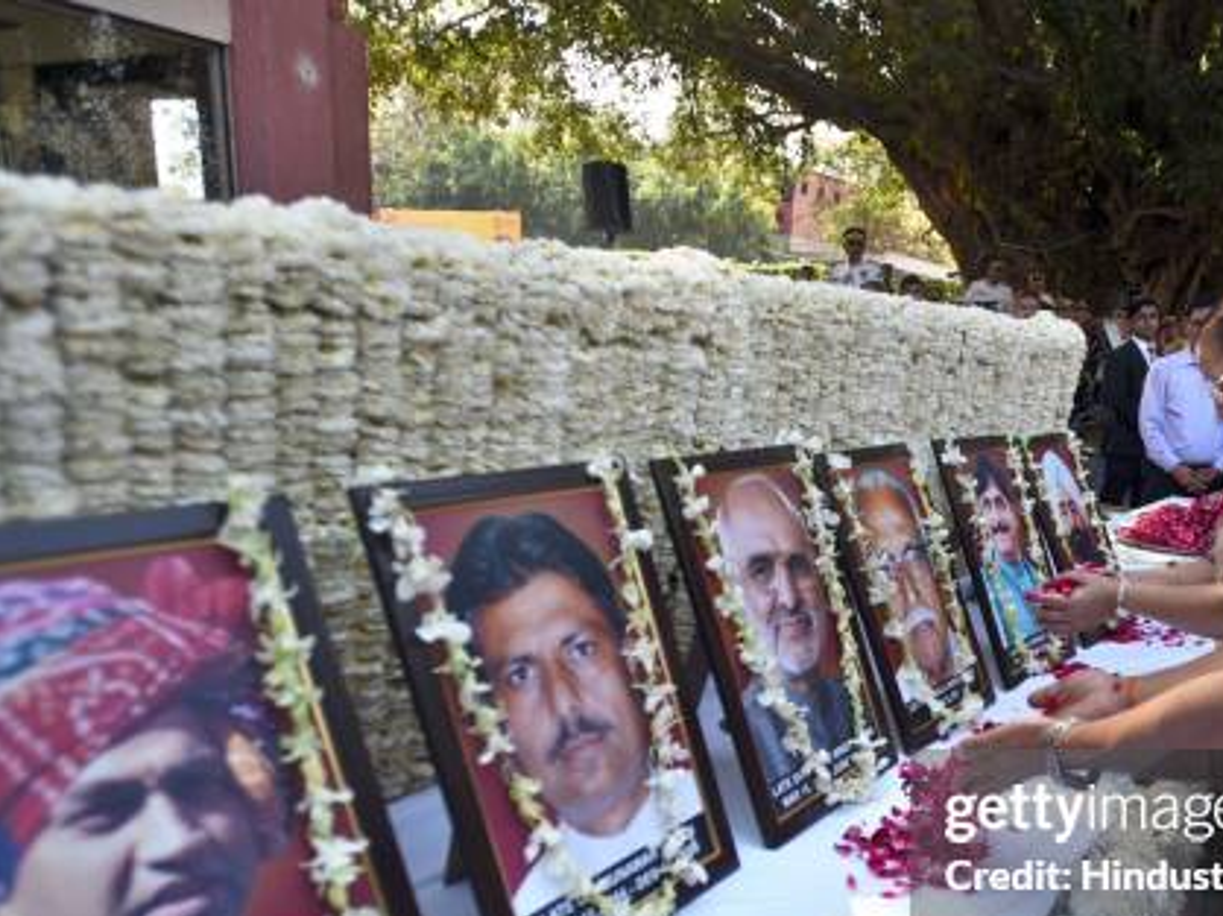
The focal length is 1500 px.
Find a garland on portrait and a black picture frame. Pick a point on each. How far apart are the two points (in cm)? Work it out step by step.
Garland on portrait: at (493, 727), depth ≈ 148.9 cm
Black picture frame: at (452, 753), depth ≈ 145.4 cm
Offset in the image plane ≈ 4.1 cm
Depth offset = 148.9 - 145.4 = 3.5 cm
Straight-line distance = sqrt(offset in the image plane^2 + depth offset^2) = sqrt(4.1^2 + 3.5^2) = 5.4 cm
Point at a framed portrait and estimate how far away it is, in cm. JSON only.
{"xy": [551, 712], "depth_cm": 158.9}
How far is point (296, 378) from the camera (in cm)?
149.4
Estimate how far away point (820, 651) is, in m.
2.097
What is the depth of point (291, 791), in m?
1.319
